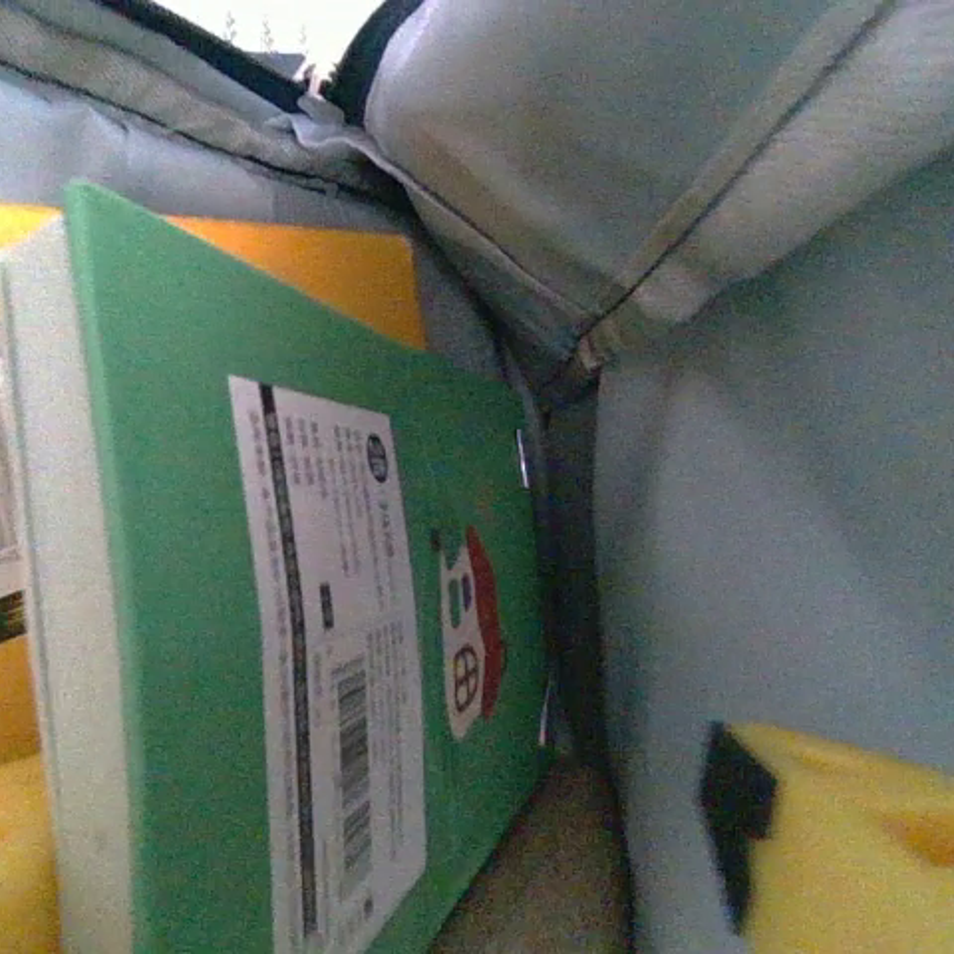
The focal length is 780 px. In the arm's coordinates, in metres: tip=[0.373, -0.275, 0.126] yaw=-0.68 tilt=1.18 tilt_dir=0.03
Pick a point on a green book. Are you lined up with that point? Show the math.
Green book: pixel (263, 656)
Where the gripper would land if lowered vertically: (337, 753)
Offset right in the image ≈ -0.015 m
Offset up in the image ≈ 0.014 m
Image right, in the arm's axes = (cos(yaw), sin(yaw)) = (cos(-0.68), sin(-0.68)) = (0.778, -0.629)
Image up, in the arm's axes = (-sin(yaw), cos(yaw)) = (0.629, 0.778)
Move = offset right × image right + offset up × image up = -0.015 × (0.778, -0.629) + 0.014 × (0.629, 0.778) = (-0.003, 0.020) m
Goal = tip + move = (0.373, -0.275) + (-0.003, 0.020) = (0.370, -0.255) m
Distance to move = √((-0.003)² + 0.020²) = 0.02022 m
Lined up (within 0.02 m)? 0.02022 ≥ 0.02, so no
